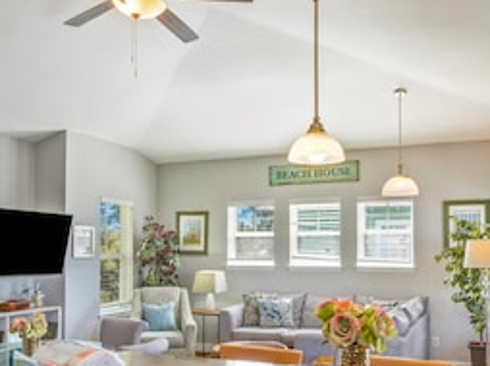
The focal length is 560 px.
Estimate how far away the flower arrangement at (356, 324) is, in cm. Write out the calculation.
Endpoints: (316, 316), (395, 324)
Actual size ~ 25.0 cm
Size in pixels = sqrt((395 - 316)**2 + (324 - 316)**2) = 79 px
Depth = focal length * actual size / size in pixels = 560 * 25.0 / 79 = 177.2 cm
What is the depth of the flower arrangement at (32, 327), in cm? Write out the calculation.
Endpoints: (9, 326), (49, 326)
Actual size ~ 29.1 cm
Size in pixels = 49 - 9 = 40 px
Depth = focal length * actual size / size in pixels = 560 * 29.1 / 40 = 407.4 cm
